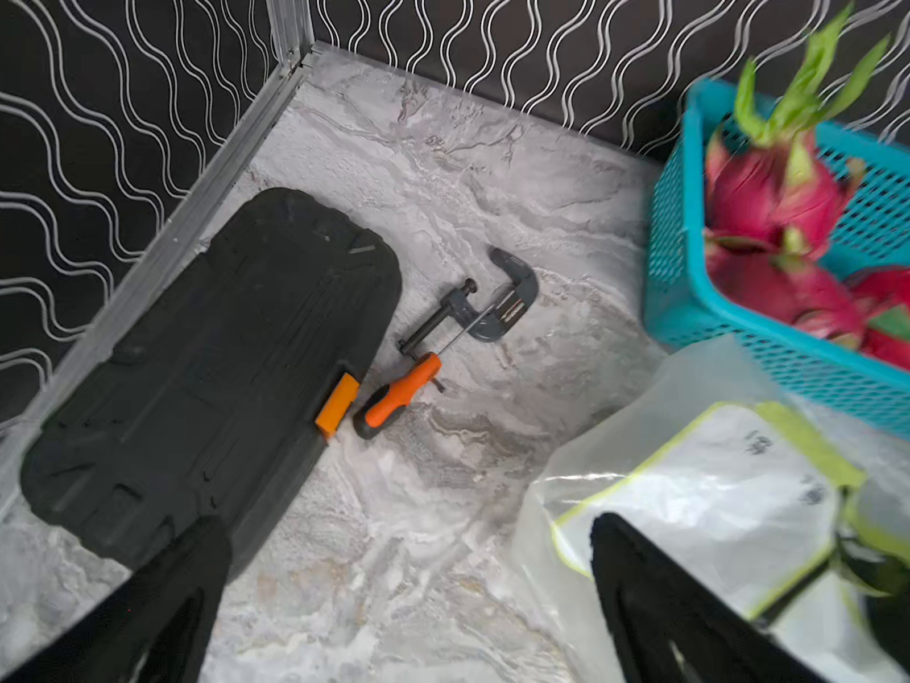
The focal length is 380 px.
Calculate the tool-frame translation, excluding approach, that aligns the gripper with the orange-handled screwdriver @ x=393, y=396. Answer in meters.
0.016 m to the left and 0.091 m down

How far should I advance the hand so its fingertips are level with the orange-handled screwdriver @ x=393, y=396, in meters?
about 0.176 m

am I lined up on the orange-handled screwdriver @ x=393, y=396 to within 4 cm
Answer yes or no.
no

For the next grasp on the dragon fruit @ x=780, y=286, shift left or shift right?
right

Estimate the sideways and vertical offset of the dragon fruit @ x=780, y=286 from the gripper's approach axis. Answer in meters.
0.308 m to the right and 0.031 m down

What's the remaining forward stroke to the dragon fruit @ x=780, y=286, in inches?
about 9.3 in

